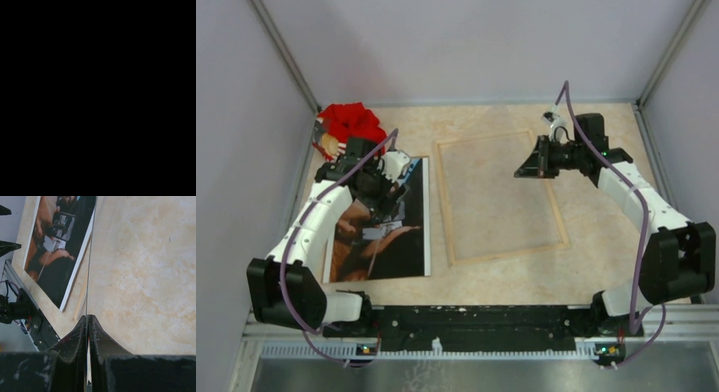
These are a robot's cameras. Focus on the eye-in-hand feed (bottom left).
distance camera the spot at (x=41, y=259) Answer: Estimated at 56.3 cm.
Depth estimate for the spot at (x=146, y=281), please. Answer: 32.1 cm.
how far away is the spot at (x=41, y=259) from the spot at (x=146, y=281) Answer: I'd say 37.2 cm.
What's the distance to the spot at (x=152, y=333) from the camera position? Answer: The spot at (x=152, y=333) sits about 31.4 cm away.
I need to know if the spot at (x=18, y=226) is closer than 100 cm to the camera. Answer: yes
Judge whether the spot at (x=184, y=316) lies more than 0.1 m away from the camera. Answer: yes
